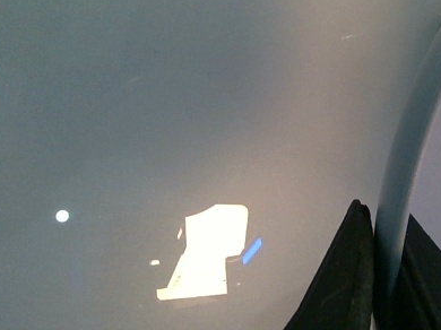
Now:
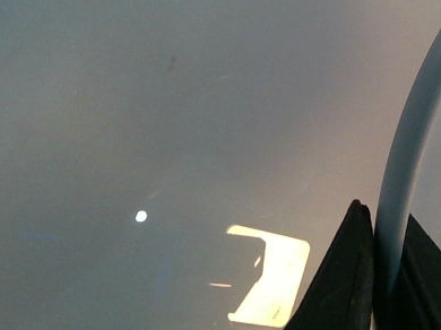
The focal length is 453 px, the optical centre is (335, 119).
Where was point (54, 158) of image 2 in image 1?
out of view
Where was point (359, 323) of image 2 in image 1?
on the gripper
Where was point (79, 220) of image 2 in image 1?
out of view
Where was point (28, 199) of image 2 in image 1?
out of view
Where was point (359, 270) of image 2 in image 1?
on the gripper
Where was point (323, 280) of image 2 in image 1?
on the gripper
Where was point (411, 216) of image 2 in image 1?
on the gripper
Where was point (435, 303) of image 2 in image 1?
on the gripper
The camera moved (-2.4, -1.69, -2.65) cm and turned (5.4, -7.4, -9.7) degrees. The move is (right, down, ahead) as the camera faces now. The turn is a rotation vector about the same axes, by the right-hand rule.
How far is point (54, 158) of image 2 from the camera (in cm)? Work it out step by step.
Same point in image 1: out of view, so can't triangulate
Depth by eye ≈ 29.0 cm
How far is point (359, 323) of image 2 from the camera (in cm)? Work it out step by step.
Same point in image 1: it moves with the camera, so can't triangulate
Depth by eye ≈ 6.7 cm
